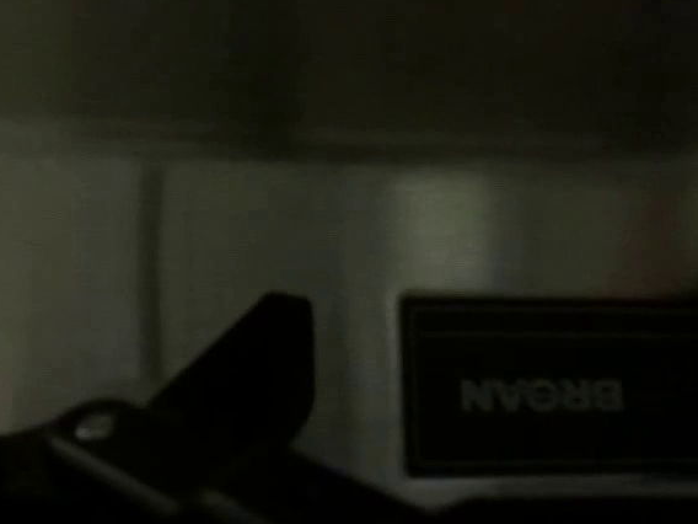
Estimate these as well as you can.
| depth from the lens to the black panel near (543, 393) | 16 centimeters |
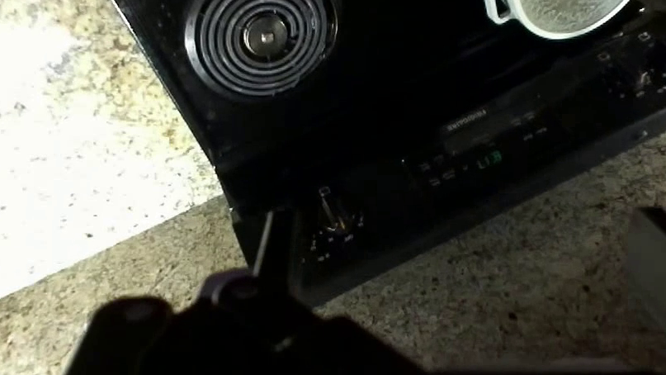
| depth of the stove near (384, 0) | 83 centimeters |
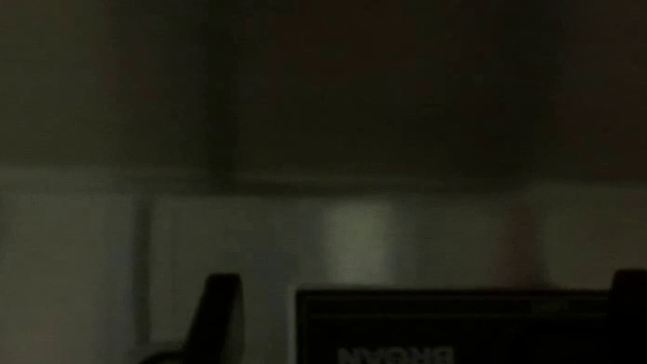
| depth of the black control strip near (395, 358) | 16 centimeters |
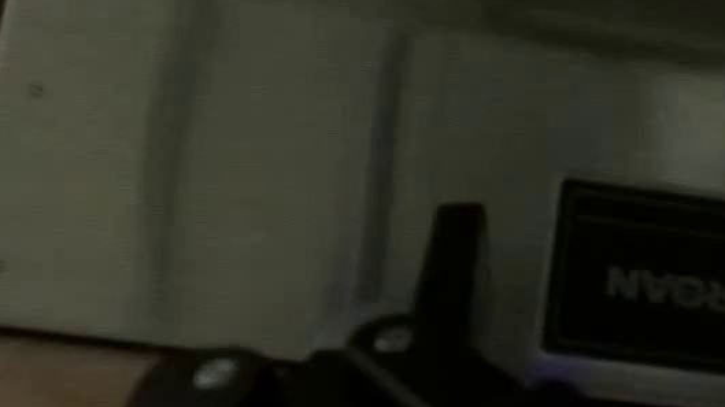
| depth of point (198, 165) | 18 centimeters |
